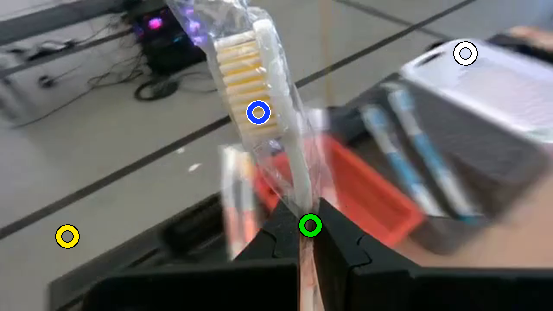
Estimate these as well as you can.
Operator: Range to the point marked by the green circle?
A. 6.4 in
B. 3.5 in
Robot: B. 3.5 in
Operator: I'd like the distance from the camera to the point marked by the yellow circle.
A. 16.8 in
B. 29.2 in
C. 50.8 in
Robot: C. 50.8 in
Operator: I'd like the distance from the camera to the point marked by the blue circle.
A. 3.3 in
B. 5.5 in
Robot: A. 3.3 in
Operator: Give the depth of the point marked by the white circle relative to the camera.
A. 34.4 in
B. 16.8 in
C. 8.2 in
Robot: B. 16.8 in
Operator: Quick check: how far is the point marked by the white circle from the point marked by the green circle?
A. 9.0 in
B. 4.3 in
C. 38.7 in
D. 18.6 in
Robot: D. 18.6 in
